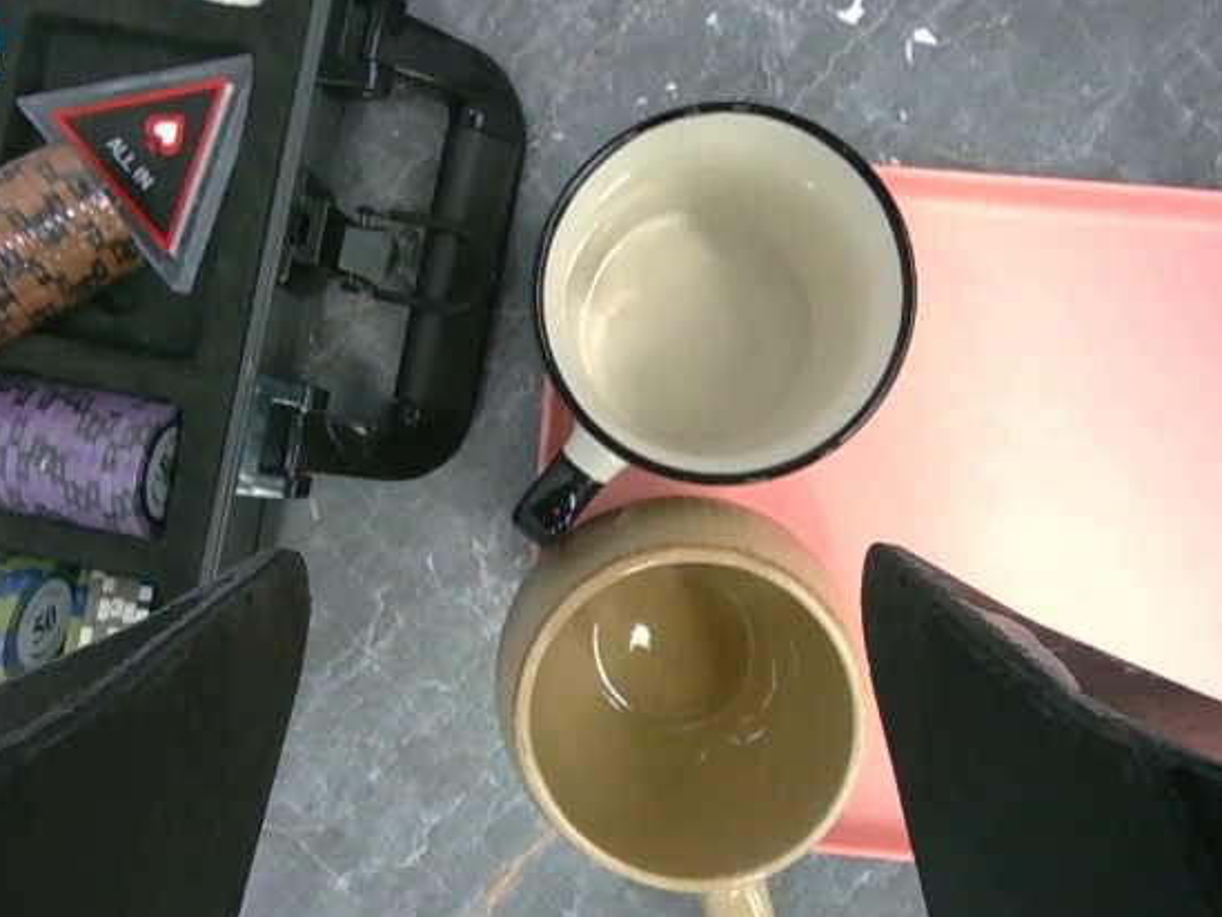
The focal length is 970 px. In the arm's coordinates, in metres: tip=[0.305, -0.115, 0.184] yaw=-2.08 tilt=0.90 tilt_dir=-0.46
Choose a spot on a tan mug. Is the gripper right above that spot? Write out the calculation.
Tan mug: pixel (677, 662)
Where the gripper would land: (606, 528)
Error right in the image: about 0.020 m
Error up in the image: about -0.047 m
Image right, in the arm's axes = (cos(yaw), sin(yaw)) = (cos(-2.08), sin(-2.08)) = (-0.487, -0.873)
Image up, in the arm's axes = (-sin(yaw), cos(yaw)) = (0.873, -0.487)
Move = error right * image right + error up * image up = 0.020 * (-0.487, -0.873) + (-0.047) * (0.873, -0.487) = (-0.051, 0.005) m
New position = tip + move = (0.305, -0.115) + (-0.051, 0.005) = (0.254, -0.110) m
Length of the move = sqrt((-0.051)^2 + 0.005^2) = 0.051 m
Lined up (within 0.02 m)? 0.051 >= 0.02, so no
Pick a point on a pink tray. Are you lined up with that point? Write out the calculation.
Pink tray: pixel (1189, 435)
Where the gripper would land: (606, 528)
Error right in the image: about 0.188 m
Error up in the image: about 0.025 m
Image right, in the arm's axes = (cos(yaw), sin(yaw)) = (cos(-2.08), sin(-2.08)) = (-0.487, -0.873)
Image up, in the arm's axes = (-sin(yaw), cos(yaw)) = (0.873, -0.487)
Move = error right * image right + error up * image up = 0.188 * (-0.487, -0.873) + 0.025 * (0.873, -0.487) = (-0.070, -0.176) m
New position = tip + move = (0.305, -0.115) + (-0.070, -0.176) = (0.235, -0.291) m
Length of the move = sqrt((-0.070)^2 + (-0.176)^2) = 0.189 m
Lined up (within 0.02 m)? 0.189 >= 0.02, so no
